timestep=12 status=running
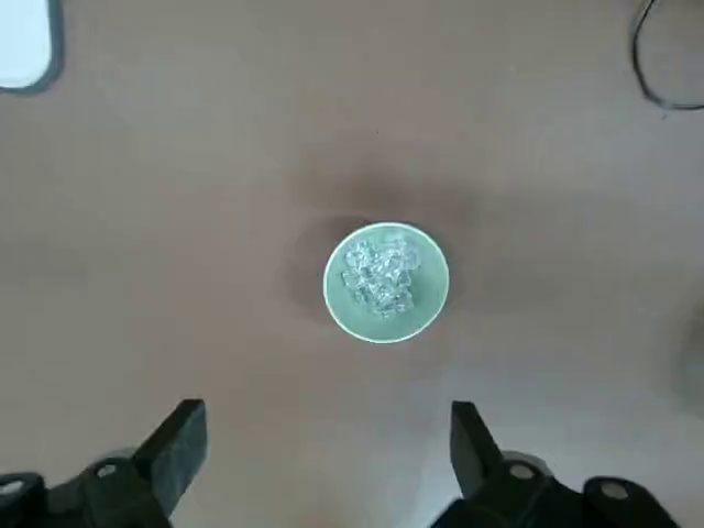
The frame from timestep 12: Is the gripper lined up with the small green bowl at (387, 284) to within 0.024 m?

nope

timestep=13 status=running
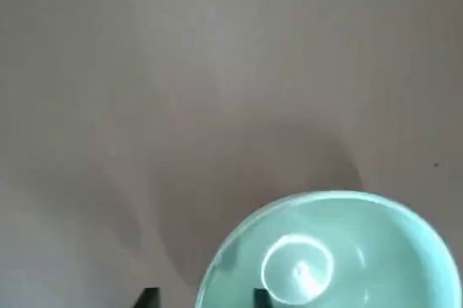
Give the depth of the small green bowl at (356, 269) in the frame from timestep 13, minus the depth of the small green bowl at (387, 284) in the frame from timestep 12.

-0.252 m

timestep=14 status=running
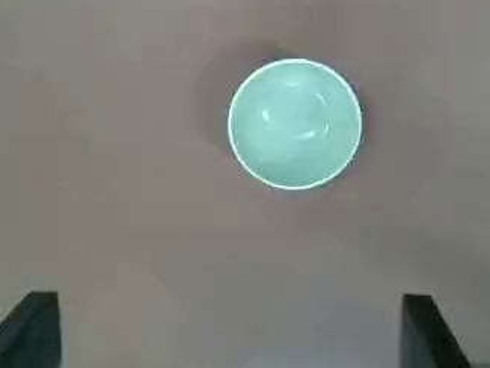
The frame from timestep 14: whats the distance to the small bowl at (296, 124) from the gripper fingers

about 0.416 m

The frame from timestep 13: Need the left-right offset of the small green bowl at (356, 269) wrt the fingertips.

right by 0.080 m

